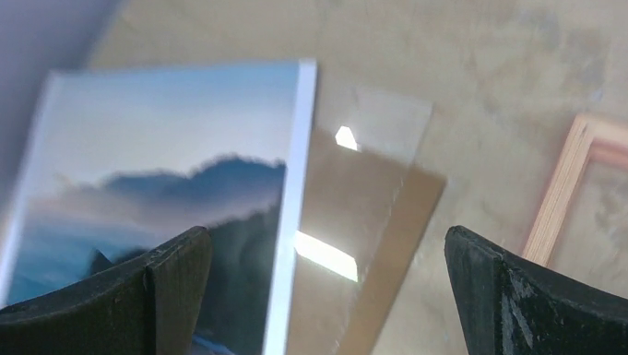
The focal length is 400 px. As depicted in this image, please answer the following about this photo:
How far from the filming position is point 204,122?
36.2 centimetres

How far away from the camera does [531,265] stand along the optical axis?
0.329 feet

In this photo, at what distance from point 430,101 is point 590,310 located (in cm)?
26.0

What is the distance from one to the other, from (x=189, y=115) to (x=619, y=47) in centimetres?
34.6

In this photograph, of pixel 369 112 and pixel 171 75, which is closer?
pixel 369 112

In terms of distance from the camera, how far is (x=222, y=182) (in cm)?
34.2

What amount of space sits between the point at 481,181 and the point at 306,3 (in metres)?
0.220

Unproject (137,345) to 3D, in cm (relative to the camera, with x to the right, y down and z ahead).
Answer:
(-4.1, 3.9, 9.4)

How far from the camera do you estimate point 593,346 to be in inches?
2.48

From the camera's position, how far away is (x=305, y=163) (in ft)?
1.063

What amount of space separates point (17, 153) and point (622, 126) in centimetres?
57.0

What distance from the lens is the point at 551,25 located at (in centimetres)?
29.8

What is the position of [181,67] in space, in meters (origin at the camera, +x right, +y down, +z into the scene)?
(-0.125, -0.103, 0.386)

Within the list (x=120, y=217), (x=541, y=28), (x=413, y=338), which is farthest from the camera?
(x=120, y=217)

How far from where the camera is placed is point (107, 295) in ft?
0.276

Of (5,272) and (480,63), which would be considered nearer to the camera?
(480,63)

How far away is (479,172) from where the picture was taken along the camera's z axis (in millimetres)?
287
